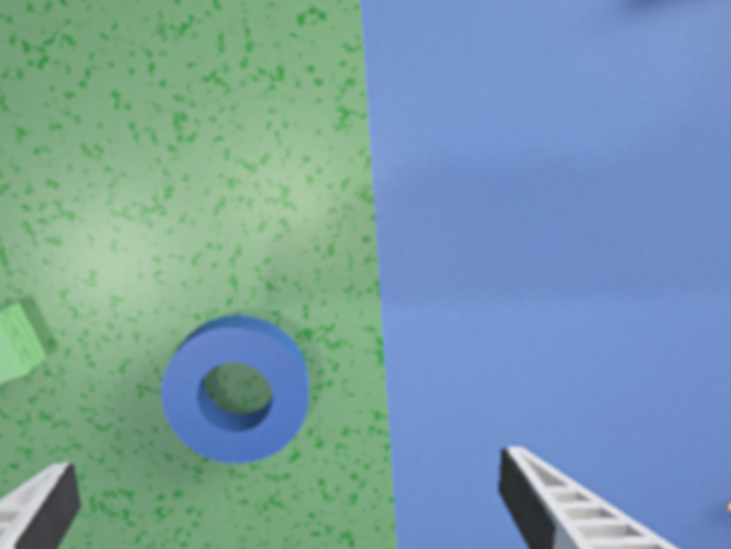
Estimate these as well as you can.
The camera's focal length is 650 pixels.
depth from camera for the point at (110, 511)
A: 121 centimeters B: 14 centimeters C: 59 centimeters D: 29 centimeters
D
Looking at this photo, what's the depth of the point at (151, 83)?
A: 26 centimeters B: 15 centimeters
A
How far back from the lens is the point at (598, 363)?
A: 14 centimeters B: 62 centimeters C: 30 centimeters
C
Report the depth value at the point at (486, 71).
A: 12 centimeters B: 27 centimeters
B
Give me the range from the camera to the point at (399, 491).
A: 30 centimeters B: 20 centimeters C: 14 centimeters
A
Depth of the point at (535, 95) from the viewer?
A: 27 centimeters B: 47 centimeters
A
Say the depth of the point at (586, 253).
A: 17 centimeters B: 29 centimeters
B
